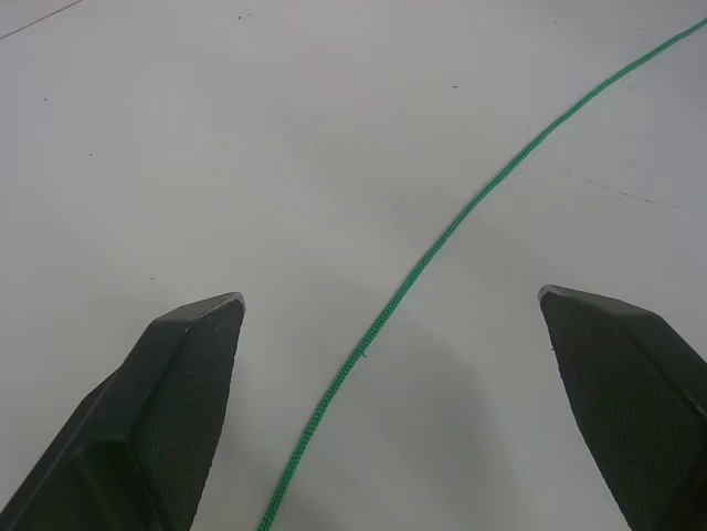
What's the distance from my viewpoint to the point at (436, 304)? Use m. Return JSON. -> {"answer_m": 0.148}
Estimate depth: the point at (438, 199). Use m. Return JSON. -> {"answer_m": 0.173}
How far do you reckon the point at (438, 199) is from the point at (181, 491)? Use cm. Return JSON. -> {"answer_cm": 13.6}
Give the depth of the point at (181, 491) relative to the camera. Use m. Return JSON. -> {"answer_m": 0.067}
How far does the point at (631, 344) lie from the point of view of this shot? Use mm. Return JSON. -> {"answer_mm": 69}
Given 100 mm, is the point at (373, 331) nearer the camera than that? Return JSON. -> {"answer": false}
